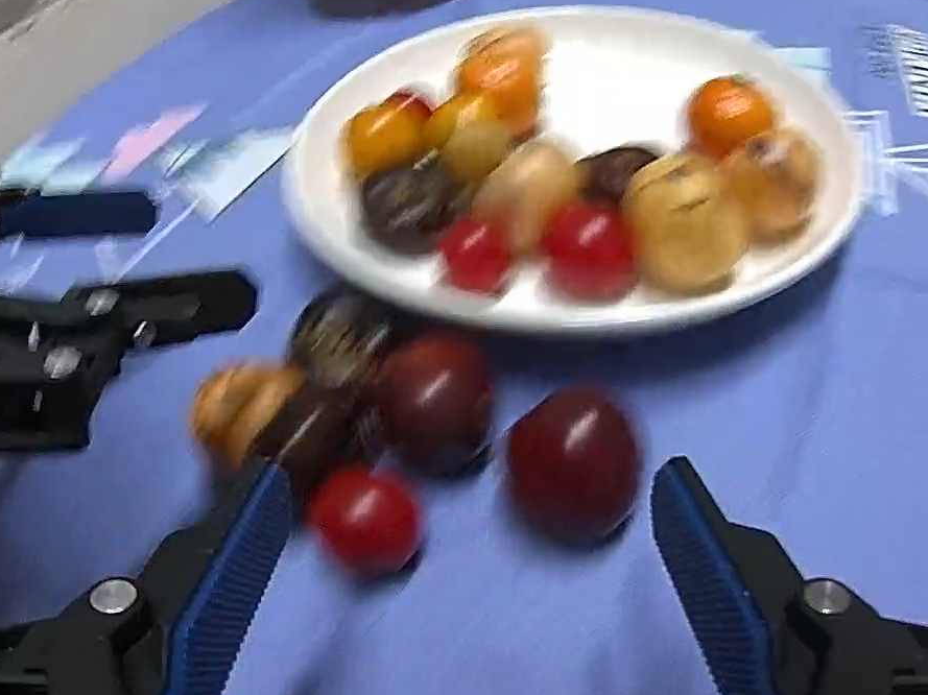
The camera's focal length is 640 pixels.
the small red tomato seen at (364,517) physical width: 1.3 inches
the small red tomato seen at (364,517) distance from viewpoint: 6.4 inches
